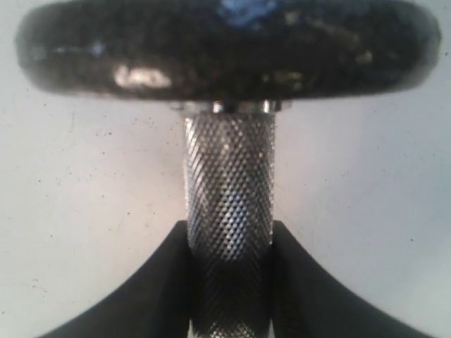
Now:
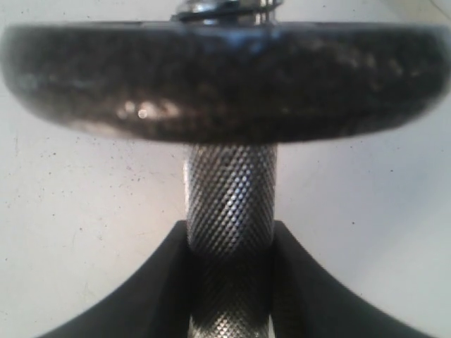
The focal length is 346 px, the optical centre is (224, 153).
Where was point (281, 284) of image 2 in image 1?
on the gripper
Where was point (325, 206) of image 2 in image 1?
[383, 218]
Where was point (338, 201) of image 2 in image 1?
[398, 214]
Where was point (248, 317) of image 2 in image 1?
moved
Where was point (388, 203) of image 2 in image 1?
out of view
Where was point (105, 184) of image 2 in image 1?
[158, 170]
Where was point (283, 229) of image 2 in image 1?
on the gripper
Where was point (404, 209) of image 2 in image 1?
out of view
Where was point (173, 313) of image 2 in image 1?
on the gripper
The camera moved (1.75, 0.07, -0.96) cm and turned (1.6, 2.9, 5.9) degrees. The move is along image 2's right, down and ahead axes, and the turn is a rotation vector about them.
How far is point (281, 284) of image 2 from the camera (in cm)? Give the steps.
Match in image 1: it moves with the camera, so can't triangulate
Depth by eye ≈ 8.7 cm
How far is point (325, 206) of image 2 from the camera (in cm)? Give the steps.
Match in image 1: (383, 218)
Lens distortion: small
Corrected for the turn = (383, 218) rotated by (-1.6, -2.9, -5.9) degrees = (369, 211)
Parallax in x = 369 - 325 = 44 px
Pixels from centre = 369 - 224 = 145 px
Depth = (focal length * move right - pixels from centre * move ahead) / parallax = (346 * 1.75 - 145 * (-0.96)) / 44 = (605.5 - (-139.2)) / 44 = 744.7 / 44 = 16.9 cm
